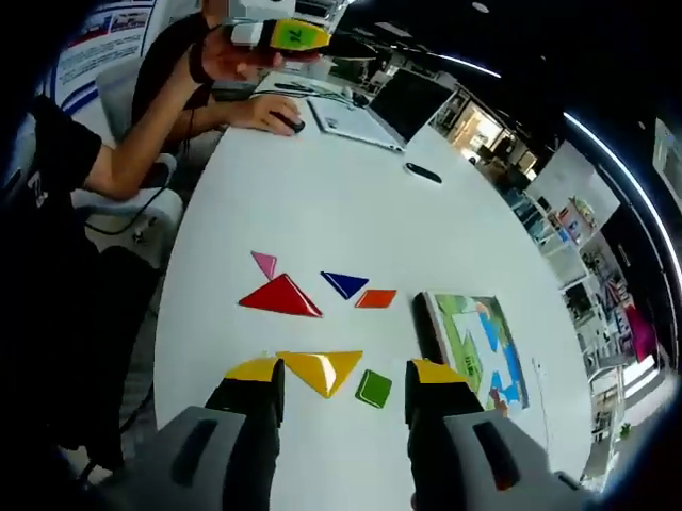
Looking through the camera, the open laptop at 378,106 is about 69 centimeters away.
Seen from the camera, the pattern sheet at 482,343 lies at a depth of 24 centimeters.
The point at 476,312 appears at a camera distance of 28 centimeters.
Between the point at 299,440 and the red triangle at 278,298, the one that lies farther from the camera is the red triangle at 278,298.
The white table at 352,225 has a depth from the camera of 32 centimeters.
